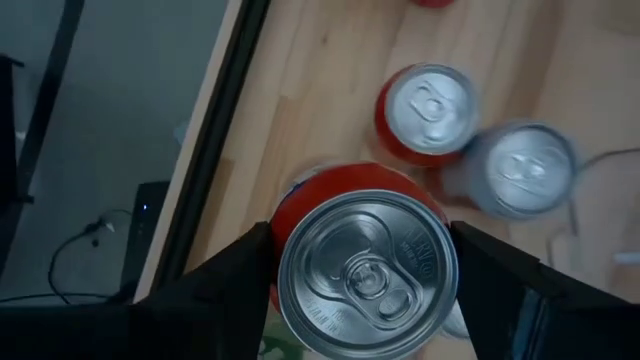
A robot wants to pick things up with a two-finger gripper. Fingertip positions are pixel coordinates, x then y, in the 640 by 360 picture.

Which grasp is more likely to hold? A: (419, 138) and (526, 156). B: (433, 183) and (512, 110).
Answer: B

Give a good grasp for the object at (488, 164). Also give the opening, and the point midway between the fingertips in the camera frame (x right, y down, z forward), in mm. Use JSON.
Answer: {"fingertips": [[434, 187], [484, 106]], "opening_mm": 64, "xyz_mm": [93, -24, 218]}

